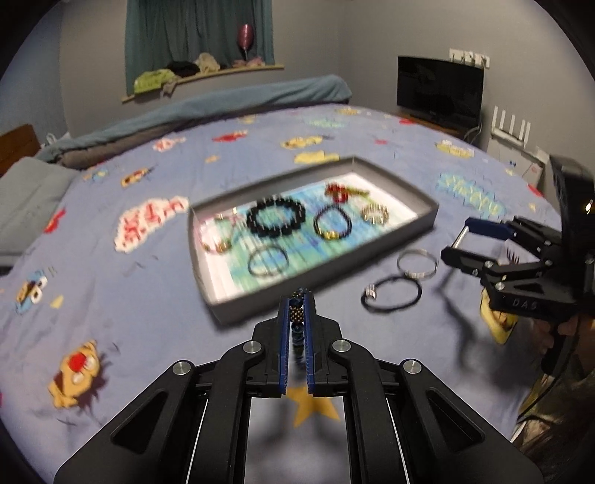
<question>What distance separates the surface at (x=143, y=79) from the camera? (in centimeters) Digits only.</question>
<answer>128.1</answer>
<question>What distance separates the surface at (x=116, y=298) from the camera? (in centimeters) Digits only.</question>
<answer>21.5</answer>
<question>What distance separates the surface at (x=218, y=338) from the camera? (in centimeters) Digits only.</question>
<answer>18.6</answer>
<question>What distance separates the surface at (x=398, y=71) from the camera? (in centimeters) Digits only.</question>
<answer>125.2</answer>
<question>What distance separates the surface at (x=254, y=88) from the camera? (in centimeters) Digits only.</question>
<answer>99.8</answer>
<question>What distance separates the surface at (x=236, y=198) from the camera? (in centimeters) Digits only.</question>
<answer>32.9</answer>
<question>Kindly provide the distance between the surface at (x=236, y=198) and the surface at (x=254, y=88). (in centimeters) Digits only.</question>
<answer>102.6</answer>
